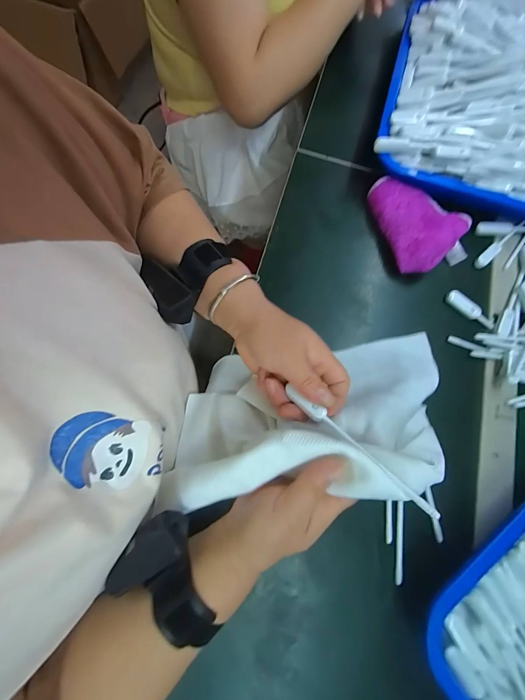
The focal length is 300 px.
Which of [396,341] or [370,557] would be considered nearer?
[370,557]

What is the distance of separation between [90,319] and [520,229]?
52.5 cm

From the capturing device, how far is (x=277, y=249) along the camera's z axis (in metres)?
0.39

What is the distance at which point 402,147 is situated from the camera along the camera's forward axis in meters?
0.37

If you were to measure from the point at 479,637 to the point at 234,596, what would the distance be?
0.21 metres

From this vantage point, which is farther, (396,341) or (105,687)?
(396,341)

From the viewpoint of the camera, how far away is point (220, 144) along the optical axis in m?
0.62

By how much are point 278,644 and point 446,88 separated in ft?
2.19

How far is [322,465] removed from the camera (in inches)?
8.63

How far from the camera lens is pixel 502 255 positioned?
1.300 ft

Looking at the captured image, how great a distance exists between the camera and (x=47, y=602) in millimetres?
176

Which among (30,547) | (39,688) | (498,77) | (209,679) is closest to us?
(30,547)

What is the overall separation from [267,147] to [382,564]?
70.9 cm

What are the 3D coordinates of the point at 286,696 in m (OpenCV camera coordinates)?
(0.021, 0.307, 0.264)

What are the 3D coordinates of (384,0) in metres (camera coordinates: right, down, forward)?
(0.172, -0.494, 0.420)

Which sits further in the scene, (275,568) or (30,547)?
(275,568)

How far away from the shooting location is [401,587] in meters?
0.29

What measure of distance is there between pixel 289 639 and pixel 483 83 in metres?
0.67

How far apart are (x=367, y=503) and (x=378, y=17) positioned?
2.169ft

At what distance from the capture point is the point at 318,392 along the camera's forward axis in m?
0.25

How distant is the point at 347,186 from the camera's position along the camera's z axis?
415 millimetres

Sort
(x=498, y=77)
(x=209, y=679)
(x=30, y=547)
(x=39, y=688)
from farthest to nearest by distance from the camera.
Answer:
(x=498, y=77)
(x=209, y=679)
(x=39, y=688)
(x=30, y=547)

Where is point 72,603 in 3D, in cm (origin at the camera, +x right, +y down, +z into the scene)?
(-12.5, 16.6, 19.5)
